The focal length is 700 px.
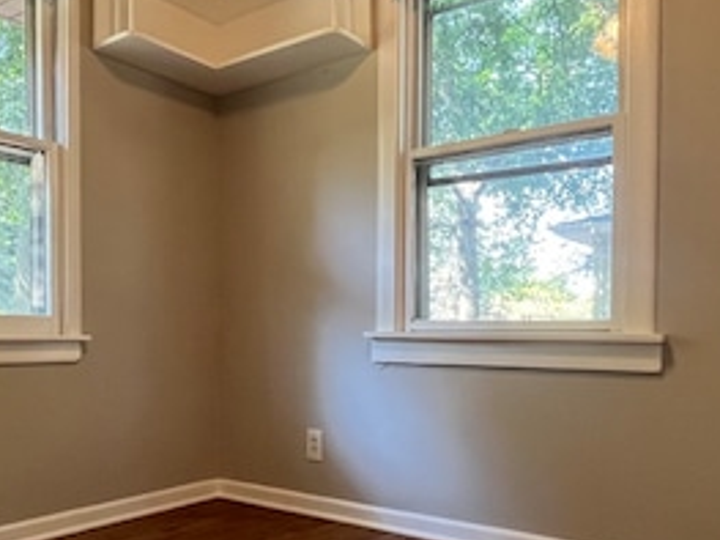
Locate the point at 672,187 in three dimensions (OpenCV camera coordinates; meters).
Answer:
(0.93, -0.23, 2.24)

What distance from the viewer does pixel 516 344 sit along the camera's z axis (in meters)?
2.45

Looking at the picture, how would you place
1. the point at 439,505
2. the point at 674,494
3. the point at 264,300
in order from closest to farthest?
the point at 674,494 < the point at 439,505 < the point at 264,300

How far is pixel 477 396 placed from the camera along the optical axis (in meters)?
2.52

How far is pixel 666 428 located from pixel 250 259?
183 centimetres

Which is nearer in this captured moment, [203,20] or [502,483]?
[502,483]

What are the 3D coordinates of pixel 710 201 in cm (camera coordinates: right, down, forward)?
(102, -18, 218)

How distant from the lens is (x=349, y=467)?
2.80 meters

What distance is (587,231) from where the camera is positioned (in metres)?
2.42

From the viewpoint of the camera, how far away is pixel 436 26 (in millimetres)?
2842

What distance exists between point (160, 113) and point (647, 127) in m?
1.91

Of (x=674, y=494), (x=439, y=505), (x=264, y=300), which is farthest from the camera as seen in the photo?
(x=264, y=300)

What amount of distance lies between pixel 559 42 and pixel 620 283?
2.81 ft

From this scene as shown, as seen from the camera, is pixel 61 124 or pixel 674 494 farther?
pixel 61 124

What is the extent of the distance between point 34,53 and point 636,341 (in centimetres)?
236

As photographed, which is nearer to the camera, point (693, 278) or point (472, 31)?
point (693, 278)

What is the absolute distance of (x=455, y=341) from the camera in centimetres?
257

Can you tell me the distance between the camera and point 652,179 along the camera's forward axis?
2.26 metres

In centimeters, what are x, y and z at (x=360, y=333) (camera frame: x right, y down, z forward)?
(-1, 27, 283)

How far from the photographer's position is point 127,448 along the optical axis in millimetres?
2792

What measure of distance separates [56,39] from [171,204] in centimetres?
76

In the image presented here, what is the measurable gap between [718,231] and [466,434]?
1029 millimetres

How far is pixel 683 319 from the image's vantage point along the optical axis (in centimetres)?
218
